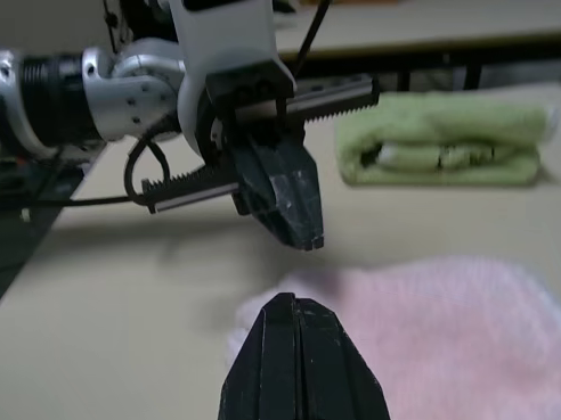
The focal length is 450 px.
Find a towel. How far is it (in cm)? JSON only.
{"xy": [450, 139], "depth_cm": 37.4}
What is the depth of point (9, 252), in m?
1.961
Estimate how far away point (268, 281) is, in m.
0.285
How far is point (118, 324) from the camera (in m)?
0.259
